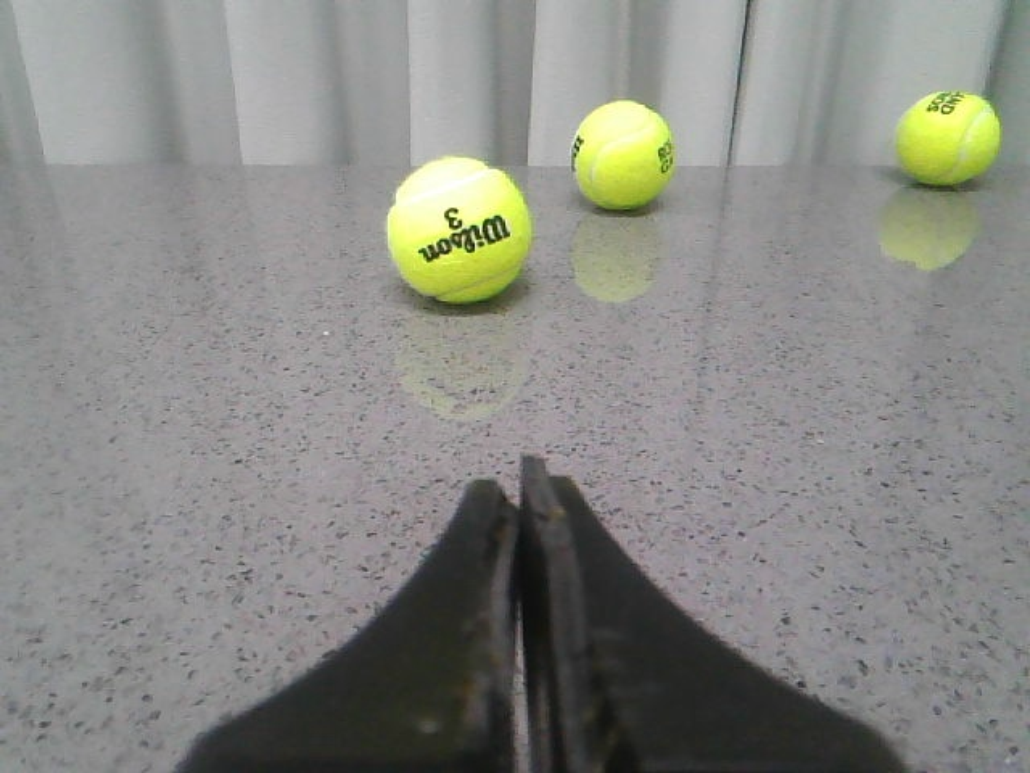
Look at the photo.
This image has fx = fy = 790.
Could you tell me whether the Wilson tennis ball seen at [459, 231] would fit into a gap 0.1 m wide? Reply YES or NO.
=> YES.
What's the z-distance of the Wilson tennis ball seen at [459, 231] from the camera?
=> 0.360 m, roughly.
